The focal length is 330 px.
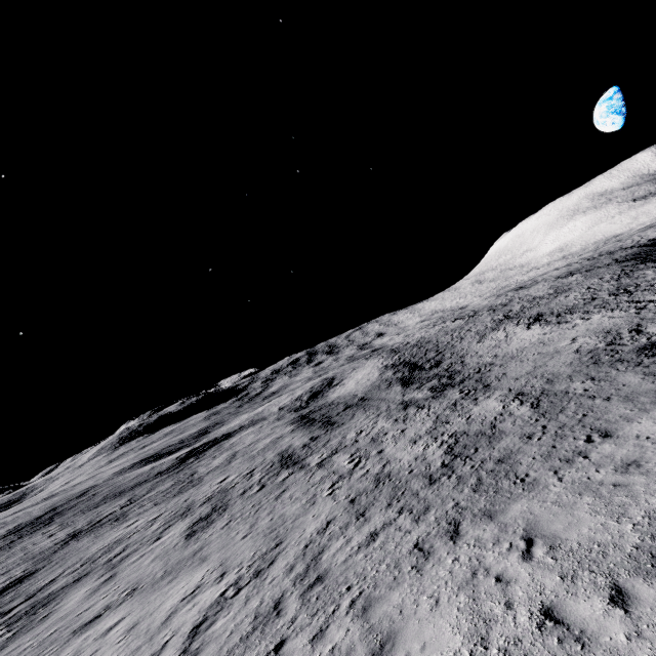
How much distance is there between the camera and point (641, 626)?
4.46m

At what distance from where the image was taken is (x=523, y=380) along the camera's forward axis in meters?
23.1

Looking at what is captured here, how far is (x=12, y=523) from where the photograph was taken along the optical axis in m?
48.2

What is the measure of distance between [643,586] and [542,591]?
1.45 meters

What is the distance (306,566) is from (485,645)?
6.88m

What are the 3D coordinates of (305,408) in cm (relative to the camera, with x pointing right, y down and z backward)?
(-365, 1332, -5428)

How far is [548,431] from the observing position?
13508mm

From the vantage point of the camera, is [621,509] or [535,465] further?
[535,465]

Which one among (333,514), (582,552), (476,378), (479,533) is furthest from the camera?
(476,378)

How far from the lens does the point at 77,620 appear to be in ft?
47.6

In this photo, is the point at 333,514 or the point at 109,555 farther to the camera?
the point at 109,555

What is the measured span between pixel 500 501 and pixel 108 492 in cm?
5279

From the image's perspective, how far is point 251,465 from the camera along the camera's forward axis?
30266 millimetres

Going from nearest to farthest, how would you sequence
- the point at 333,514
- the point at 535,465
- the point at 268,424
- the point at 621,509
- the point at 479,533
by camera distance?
the point at 621,509 → the point at 479,533 → the point at 535,465 → the point at 333,514 → the point at 268,424

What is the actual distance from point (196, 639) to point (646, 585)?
1078cm

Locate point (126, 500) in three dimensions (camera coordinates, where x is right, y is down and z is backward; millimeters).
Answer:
(-22682, 19450, -36938)

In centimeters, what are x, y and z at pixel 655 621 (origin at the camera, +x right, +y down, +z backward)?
(445, 399, -445)

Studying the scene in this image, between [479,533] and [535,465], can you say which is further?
[535,465]

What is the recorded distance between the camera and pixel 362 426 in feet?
92.2

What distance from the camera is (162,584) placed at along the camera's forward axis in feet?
47.4

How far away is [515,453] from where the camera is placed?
12.6m

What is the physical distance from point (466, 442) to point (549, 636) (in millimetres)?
11588

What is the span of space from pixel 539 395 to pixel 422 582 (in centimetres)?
1522
